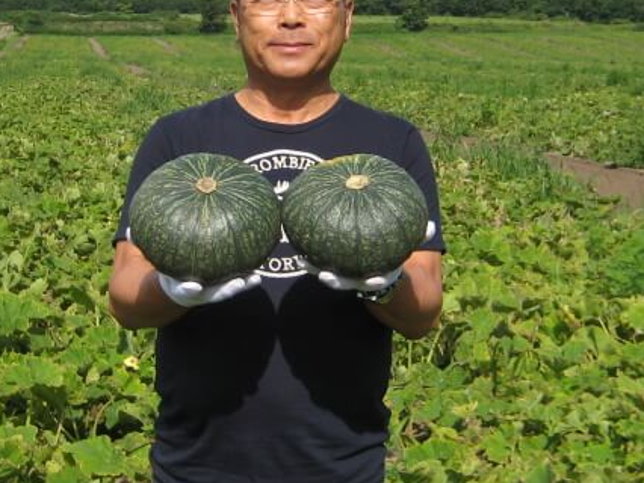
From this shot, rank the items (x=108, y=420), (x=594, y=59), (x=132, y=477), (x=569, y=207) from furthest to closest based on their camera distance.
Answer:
(x=594, y=59)
(x=569, y=207)
(x=108, y=420)
(x=132, y=477)

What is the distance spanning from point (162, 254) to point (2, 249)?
5846mm

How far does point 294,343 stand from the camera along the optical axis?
2.20 m

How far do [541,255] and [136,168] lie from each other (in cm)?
554

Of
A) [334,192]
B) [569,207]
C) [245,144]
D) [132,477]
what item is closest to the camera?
[334,192]

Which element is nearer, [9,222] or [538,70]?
[9,222]

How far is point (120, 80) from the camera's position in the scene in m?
31.9

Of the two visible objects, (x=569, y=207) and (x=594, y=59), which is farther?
(x=594, y=59)

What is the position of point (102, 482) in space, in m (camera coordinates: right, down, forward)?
(-0.86, 0.93, 3.82)

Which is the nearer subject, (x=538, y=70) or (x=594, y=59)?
(x=538, y=70)

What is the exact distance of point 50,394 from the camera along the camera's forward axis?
4.27 metres

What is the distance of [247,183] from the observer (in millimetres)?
1967

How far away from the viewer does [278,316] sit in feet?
7.25

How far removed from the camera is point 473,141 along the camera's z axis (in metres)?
17.7

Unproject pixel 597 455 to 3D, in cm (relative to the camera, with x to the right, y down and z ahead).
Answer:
(110, 85, 407)

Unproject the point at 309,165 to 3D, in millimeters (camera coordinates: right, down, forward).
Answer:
(-32, -184, 2314)

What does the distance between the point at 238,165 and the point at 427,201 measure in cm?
48

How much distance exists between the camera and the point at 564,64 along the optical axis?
45837 millimetres

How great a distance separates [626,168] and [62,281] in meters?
11.5

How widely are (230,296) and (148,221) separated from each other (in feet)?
0.72

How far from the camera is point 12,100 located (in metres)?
22.2

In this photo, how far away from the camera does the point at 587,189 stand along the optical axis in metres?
11.1

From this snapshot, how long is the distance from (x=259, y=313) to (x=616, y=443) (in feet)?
8.79
